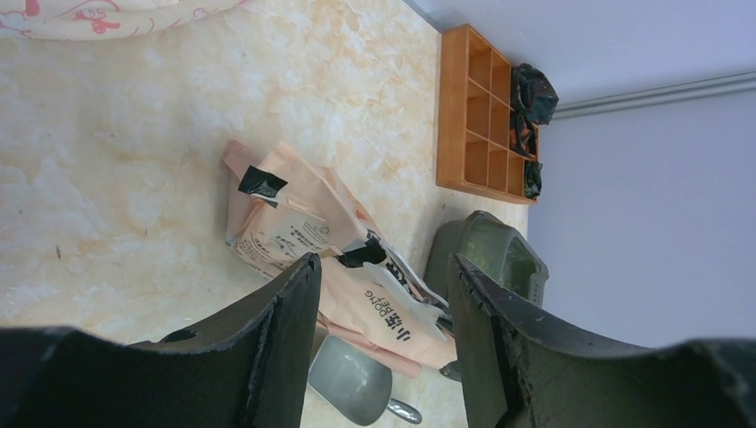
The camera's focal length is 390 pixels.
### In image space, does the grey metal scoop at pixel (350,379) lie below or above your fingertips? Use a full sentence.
The grey metal scoop at pixel (350,379) appears below the fingertips in the frame.

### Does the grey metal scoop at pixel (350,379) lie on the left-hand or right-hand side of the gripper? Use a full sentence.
With respect to the fingers, the grey metal scoop at pixel (350,379) is located on the left.

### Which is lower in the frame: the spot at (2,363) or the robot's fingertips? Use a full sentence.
In the frame, the spot at (2,363) appears lower than the robot's fingertips.

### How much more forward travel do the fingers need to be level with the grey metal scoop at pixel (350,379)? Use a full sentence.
Looking down the gripper's axis, the fingertips are behind the grey metal scoop at pixel (350,379) by 6cm.

